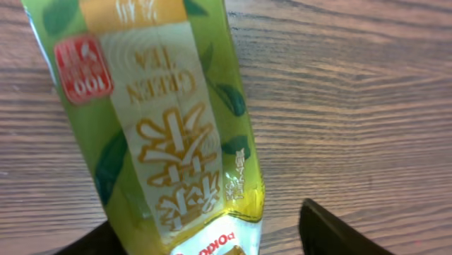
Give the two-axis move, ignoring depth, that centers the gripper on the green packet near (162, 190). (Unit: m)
Move 0.017 metres left and 0.028 metres up to align with the green packet near (162, 190).

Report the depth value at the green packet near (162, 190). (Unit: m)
0.064 metres from the camera.

